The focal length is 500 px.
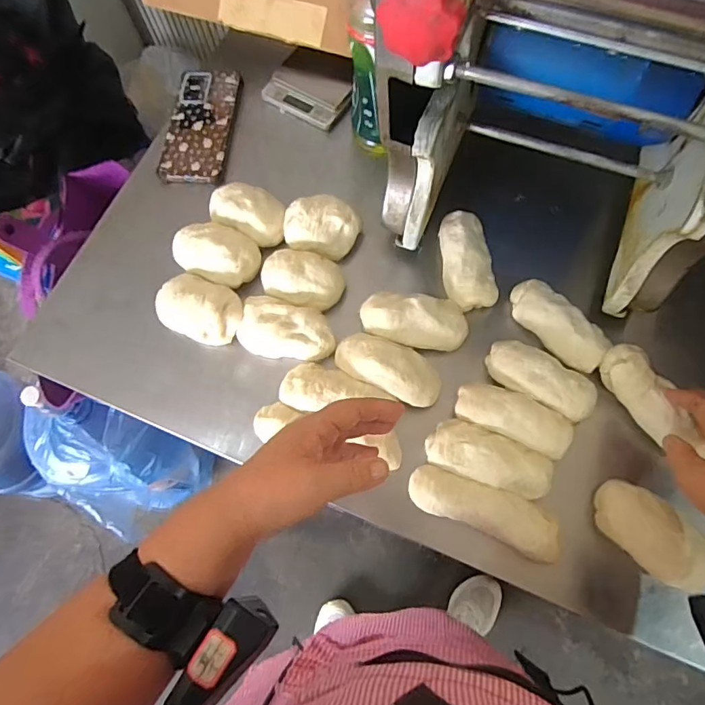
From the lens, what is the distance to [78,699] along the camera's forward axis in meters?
0.275

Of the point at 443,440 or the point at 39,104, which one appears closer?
the point at 443,440

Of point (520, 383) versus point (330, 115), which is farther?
point (330, 115)

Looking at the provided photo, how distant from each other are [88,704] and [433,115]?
0.446 m

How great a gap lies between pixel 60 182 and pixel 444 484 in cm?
75.6

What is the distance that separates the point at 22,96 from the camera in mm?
739

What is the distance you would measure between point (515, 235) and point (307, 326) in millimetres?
290

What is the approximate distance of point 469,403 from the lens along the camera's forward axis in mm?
470

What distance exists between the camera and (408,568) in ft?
3.832

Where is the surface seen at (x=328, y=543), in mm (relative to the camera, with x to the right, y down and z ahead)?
(-56, 449, 1187)

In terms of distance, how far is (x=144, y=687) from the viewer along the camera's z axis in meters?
0.304

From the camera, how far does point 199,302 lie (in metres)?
0.512

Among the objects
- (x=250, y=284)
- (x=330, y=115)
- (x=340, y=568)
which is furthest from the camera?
(x=340, y=568)

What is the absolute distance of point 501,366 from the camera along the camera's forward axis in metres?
0.483

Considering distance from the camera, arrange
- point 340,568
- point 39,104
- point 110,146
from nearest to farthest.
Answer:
point 39,104, point 110,146, point 340,568

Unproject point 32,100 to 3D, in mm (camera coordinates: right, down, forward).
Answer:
(-478, -376, 749)

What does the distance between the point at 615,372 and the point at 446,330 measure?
164mm

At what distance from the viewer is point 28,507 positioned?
127.4 centimetres

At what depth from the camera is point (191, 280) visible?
536 mm

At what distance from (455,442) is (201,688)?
269 mm

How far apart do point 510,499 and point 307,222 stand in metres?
0.340

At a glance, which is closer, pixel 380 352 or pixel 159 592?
pixel 159 592

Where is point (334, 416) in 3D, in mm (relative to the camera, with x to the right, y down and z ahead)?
(-13, 45, 353)
